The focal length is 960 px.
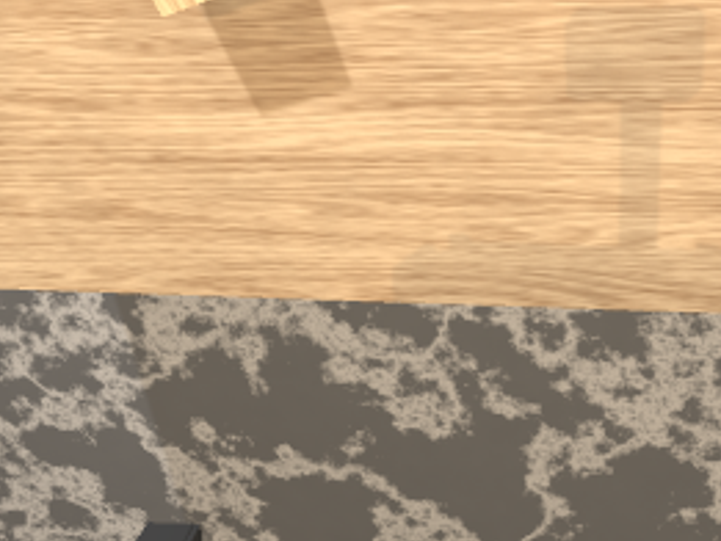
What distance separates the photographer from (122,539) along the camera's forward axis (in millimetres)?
1721

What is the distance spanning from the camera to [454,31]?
0.410 meters

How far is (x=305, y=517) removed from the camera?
1.577m

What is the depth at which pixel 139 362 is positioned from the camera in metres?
1.476

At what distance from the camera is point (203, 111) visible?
46.9 centimetres

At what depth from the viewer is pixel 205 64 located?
454mm

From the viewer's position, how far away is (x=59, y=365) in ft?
4.990

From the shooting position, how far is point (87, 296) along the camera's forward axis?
1428 mm

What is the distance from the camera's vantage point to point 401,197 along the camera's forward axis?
1.527 ft
